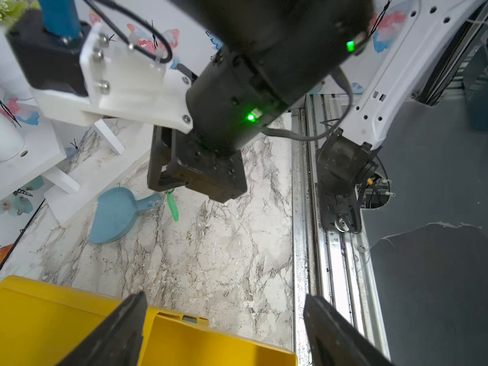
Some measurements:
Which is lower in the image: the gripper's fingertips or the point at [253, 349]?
the point at [253, 349]

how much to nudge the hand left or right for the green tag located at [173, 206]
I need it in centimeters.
12.0 cm left

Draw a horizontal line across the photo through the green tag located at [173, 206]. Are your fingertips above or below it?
below

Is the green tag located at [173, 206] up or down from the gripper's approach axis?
down

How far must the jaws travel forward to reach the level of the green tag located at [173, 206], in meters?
0.364 m

